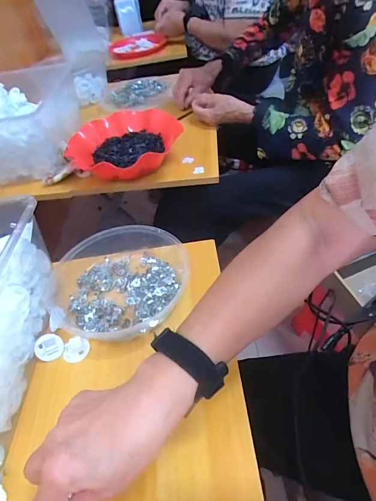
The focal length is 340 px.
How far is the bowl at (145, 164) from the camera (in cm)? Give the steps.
Edge pixels: (68, 140), (183, 131)
True span ≈ 23.4 cm
Apparent span = √((183 − 68)² + (140 − 131)²) = 115 px
Depth = focal length × true span / apparent span = 340 × 23.4 / 115 = 69.2 cm
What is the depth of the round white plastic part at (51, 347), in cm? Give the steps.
Edge pixels: (34, 347), (64, 347)
True span ≈ 3.7 cm
Apparent span = 64 − 34 = 30 px
Depth = focal length × true span / apparent span = 340 × 3.7 / 30 = 41.9 cm
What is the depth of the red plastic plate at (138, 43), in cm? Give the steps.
Edge pixels: (109, 53), (166, 38)
True span ≈ 23.7 cm
Apparent span = √((166 − 109)² + (53 − 38)²) = 59 px
Depth = focal length × true span / apparent span = 340 × 23.7 / 59 = 136.6 cm
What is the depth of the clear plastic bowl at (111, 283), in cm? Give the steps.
Edge pixels: (51, 282), (187, 282)
True span ≈ 18.9 cm
Apparent span = 187 − 51 = 136 px
Depth = focal length × true span / apparent span = 340 × 18.9 / 136 = 47.2 cm
